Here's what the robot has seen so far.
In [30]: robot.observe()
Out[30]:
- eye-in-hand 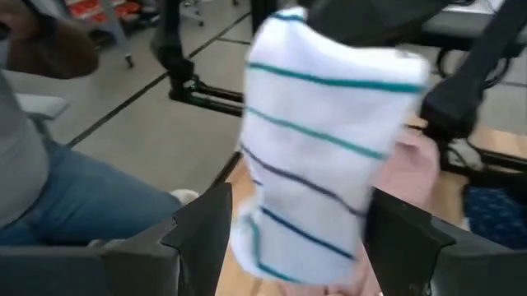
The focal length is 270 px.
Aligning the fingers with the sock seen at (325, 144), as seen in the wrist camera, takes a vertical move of 2.5 centimetres up.
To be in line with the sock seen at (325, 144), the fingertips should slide 1.0 centimetres right.
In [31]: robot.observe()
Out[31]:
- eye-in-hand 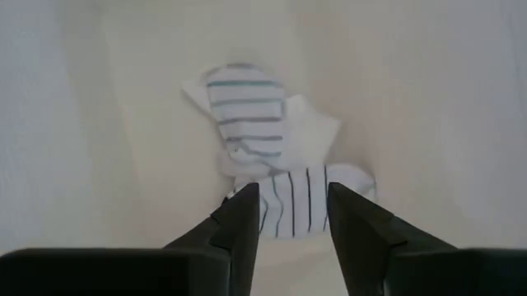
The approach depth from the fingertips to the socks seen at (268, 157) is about 18.3 centimetres.
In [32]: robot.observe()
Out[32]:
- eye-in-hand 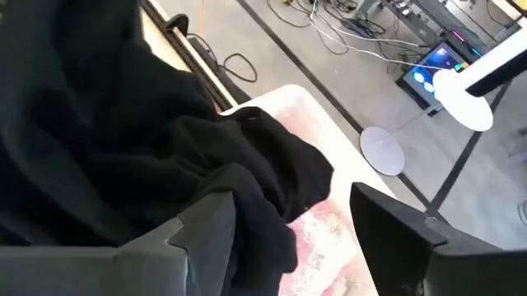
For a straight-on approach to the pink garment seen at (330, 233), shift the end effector 8.5 centimetres right and 20.1 centimetres down.
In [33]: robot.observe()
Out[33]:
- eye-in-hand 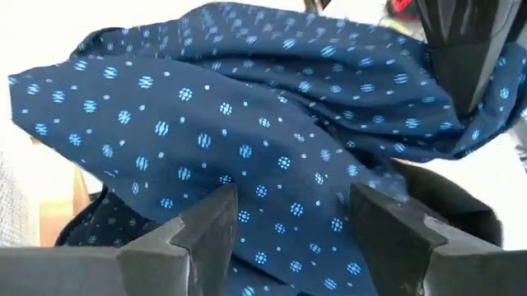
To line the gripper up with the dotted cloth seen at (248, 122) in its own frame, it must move 2.7 centimetres up.
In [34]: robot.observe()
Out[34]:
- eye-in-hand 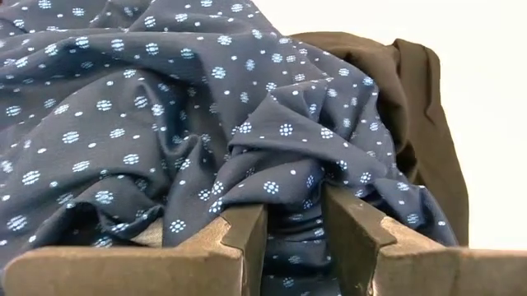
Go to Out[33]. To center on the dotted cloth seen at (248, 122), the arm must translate left.
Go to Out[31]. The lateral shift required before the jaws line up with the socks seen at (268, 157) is 0.8 centimetres left.
